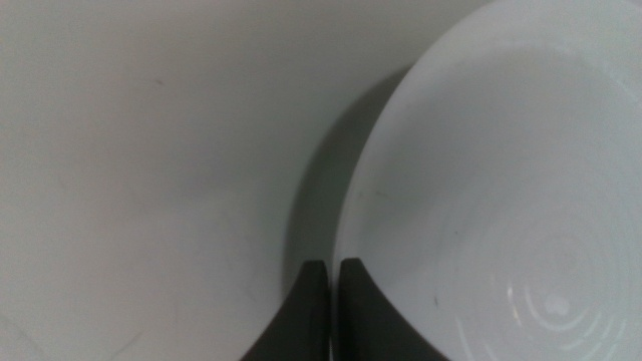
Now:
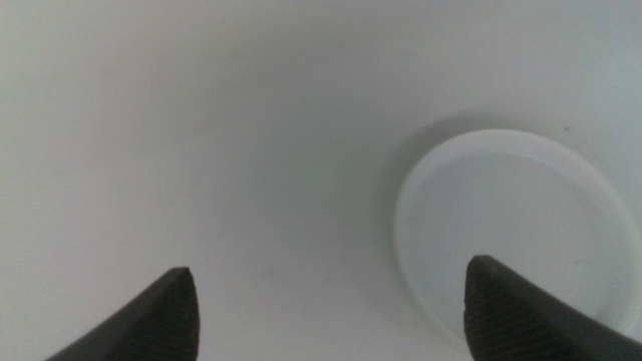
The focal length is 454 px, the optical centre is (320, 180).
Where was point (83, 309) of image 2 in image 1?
out of view
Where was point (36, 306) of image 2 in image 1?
out of view
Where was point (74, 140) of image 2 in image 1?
out of view
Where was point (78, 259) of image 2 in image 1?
out of view
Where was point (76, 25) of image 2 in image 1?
out of view
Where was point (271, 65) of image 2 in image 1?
out of view
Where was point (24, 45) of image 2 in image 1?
out of view
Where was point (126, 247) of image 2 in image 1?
out of view
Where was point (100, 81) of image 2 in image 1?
out of view
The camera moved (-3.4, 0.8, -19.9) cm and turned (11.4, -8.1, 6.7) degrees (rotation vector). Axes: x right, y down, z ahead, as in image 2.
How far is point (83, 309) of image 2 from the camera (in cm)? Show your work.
Same point in image 1: out of view, so can't triangulate
Depth ≈ 33.2 cm
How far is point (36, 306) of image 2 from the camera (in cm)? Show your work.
Same point in image 1: out of view, so can't triangulate
Depth ≈ 33.1 cm
